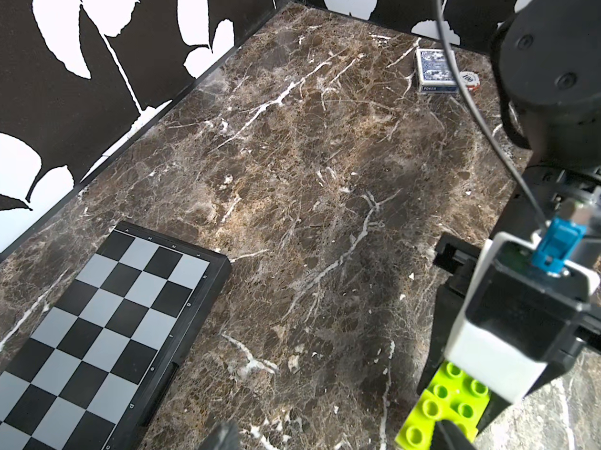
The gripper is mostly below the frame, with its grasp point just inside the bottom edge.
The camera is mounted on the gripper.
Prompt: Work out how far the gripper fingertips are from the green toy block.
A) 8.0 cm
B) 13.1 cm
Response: B)

